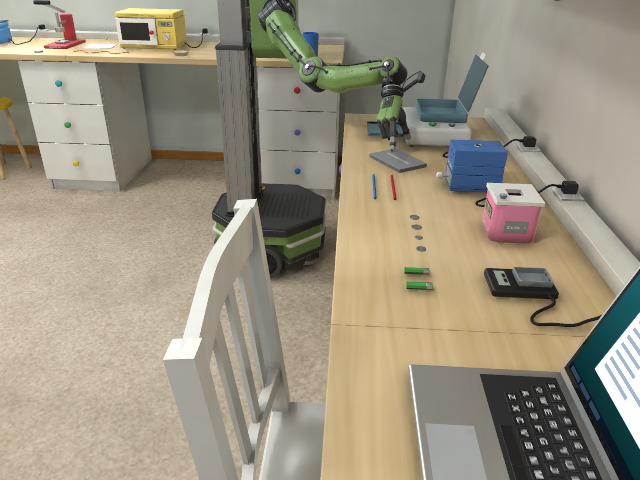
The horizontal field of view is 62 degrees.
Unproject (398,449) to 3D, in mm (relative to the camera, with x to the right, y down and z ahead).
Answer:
(100, 267, 682)

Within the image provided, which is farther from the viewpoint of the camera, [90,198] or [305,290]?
[90,198]

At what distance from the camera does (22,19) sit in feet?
10.812

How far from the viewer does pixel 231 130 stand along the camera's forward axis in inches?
85.63

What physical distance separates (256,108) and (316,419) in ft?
5.207

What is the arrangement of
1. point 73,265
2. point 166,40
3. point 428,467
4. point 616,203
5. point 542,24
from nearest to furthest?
point 428,467 < point 616,203 < point 542,24 < point 73,265 < point 166,40

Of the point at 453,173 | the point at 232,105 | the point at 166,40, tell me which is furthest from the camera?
the point at 166,40

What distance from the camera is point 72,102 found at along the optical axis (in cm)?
291.1

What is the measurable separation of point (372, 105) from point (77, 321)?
2.189m

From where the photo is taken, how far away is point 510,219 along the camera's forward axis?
1133mm

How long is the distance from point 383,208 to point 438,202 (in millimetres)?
147

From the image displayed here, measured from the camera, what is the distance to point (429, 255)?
1.112 m

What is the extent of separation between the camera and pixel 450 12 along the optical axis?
313.3 cm

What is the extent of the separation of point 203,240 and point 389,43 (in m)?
1.651

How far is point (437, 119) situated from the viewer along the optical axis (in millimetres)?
1718

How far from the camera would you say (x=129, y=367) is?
1870 millimetres

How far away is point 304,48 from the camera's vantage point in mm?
1764

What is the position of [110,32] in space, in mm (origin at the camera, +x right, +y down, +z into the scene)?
(-1271, -1259, 3254)

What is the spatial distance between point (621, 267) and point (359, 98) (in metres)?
2.593

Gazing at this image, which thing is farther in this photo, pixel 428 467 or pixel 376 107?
pixel 376 107

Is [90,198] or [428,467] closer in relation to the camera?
[428,467]

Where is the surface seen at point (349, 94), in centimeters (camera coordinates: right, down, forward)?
(18.7, -92.2, 339.7)

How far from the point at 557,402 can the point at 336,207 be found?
92.35 inches
